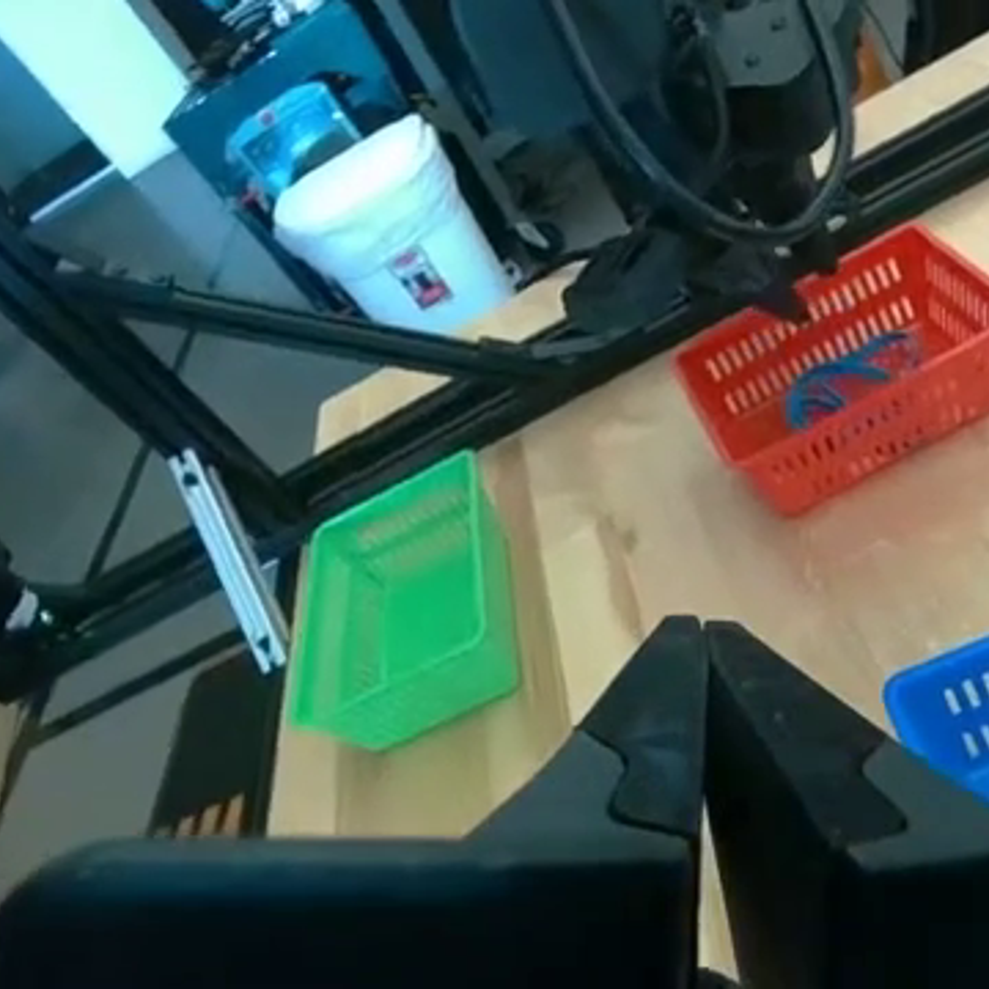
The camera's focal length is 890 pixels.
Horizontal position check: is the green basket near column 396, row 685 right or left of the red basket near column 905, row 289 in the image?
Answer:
left
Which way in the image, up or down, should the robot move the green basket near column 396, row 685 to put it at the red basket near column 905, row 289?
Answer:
up
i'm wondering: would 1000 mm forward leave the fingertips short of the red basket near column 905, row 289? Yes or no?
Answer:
No
